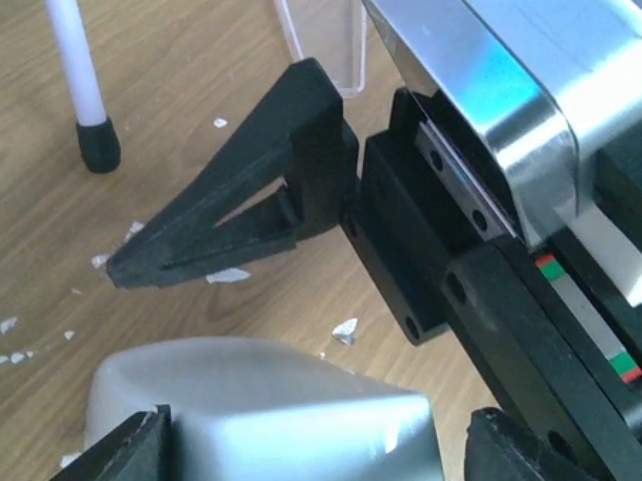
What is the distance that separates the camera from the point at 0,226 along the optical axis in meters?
0.264

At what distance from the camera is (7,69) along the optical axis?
11.53 inches

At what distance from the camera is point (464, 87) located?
71 mm

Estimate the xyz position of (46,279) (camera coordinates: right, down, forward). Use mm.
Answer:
(-131, 19, 263)

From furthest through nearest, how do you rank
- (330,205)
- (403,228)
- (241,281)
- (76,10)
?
1. (241,281)
2. (76,10)
3. (330,205)
4. (403,228)

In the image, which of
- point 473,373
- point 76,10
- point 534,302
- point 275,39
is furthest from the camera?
point 275,39

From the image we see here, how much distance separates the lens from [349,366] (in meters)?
0.296

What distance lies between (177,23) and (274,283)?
171mm

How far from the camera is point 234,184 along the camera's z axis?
14.4cm

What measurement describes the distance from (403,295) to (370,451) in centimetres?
7.9

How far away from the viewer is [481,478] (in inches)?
3.61

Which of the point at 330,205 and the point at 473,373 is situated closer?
the point at 330,205

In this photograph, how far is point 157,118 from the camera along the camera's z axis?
1.020 feet

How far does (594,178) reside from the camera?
7.9 centimetres

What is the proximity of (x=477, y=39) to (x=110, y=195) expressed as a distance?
25.1cm

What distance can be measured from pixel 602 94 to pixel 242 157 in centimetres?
9.5

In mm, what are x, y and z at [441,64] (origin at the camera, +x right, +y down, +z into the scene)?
(16, -23, 73)

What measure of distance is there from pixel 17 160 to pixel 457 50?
267mm

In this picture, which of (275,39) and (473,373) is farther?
(275,39)

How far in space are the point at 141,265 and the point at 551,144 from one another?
11.3 centimetres

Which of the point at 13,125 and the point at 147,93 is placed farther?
the point at 147,93

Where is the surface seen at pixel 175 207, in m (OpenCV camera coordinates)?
(-0.038, -0.009, 0.146)

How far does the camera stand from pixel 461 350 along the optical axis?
32.1 centimetres
